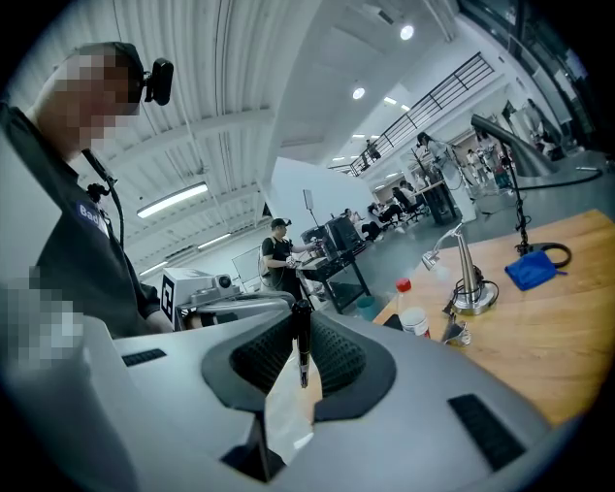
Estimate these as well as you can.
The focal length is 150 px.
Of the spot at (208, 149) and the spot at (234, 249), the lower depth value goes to the spot at (208, 149).
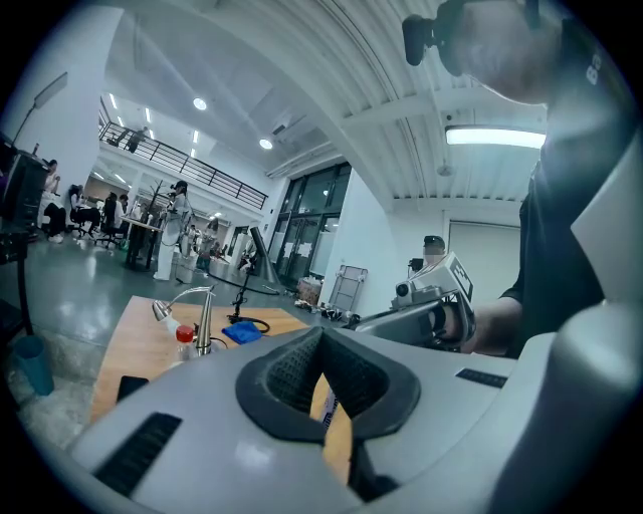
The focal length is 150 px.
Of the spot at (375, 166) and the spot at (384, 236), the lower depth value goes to the spot at (375, 166).
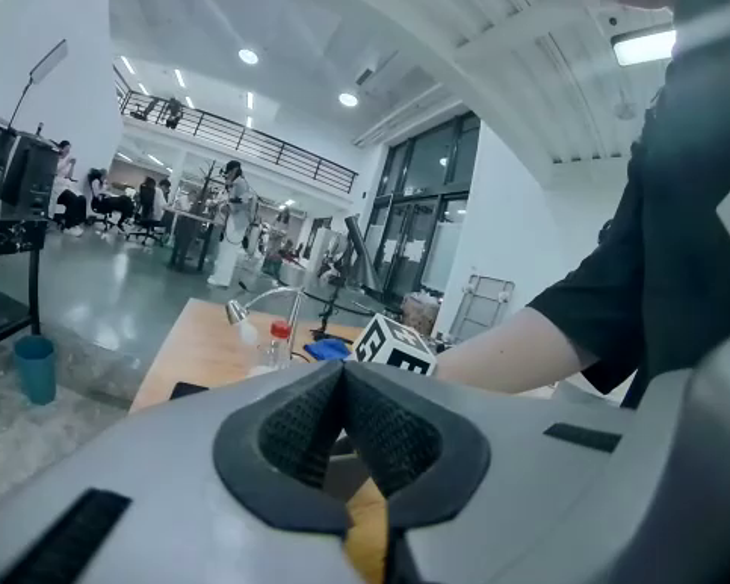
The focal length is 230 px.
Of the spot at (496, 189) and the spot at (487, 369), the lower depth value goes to the spot at (487, 369).
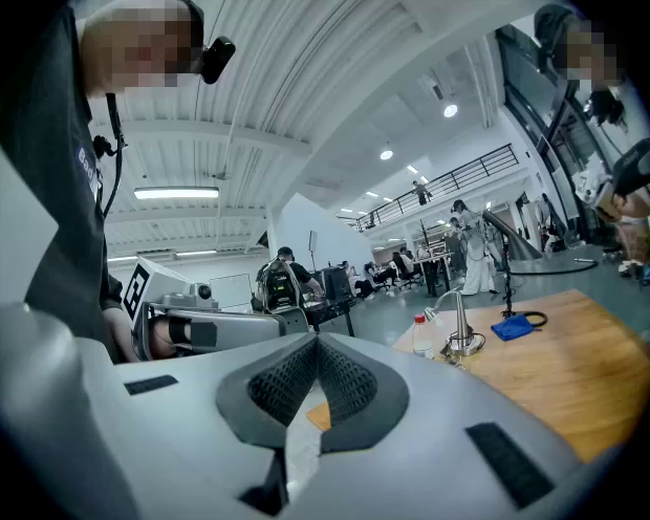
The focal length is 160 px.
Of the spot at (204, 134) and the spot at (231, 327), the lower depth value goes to the spot at (231, 327).
